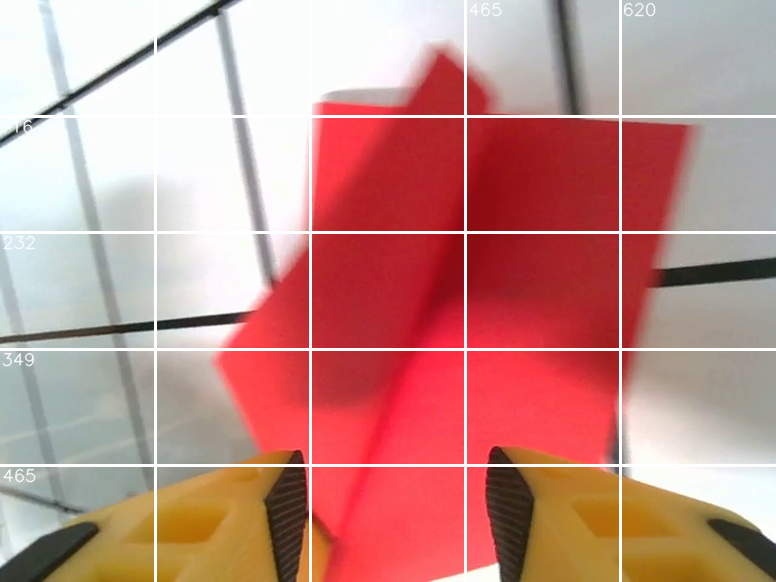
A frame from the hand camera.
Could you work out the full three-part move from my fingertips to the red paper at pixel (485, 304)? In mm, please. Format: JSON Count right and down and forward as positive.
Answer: {"right_mm": 22, "down_mm": -16, "forward_mm": 39}
